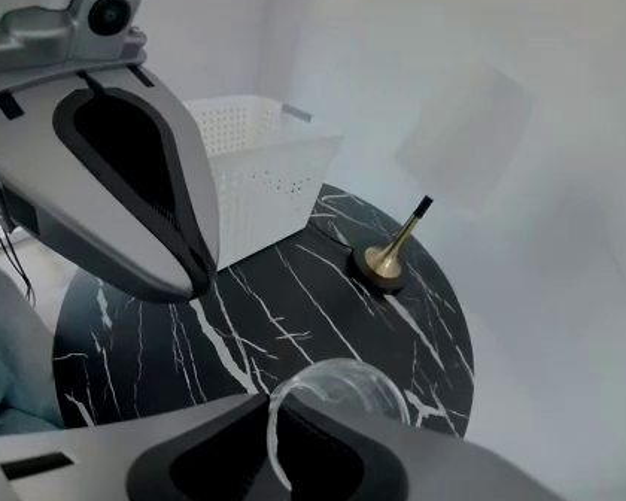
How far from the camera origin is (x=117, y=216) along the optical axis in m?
0.052

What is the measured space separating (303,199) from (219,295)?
0.229m

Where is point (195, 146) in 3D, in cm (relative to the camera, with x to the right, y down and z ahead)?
(-5.1, -4.8, 9.1)

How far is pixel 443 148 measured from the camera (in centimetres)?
26.8

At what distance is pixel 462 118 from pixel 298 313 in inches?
14.03

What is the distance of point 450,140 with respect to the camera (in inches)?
10.23

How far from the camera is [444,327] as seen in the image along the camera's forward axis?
1.373 feet

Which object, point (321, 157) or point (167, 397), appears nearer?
point (167, 397)

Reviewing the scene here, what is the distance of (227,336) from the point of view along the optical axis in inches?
11.70

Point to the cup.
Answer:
(349,389)

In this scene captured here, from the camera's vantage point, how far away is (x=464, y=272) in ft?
1.601

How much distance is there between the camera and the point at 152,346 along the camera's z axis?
0.252 m

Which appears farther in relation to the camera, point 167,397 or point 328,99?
point 328,99

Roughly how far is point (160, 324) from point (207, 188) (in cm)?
29.6

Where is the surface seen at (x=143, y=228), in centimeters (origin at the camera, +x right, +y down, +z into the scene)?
(-5.2, -0.8, 5.9)

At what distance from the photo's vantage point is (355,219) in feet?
1.903

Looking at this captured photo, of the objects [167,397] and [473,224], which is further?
[473,224]

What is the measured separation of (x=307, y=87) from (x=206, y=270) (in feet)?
3.397
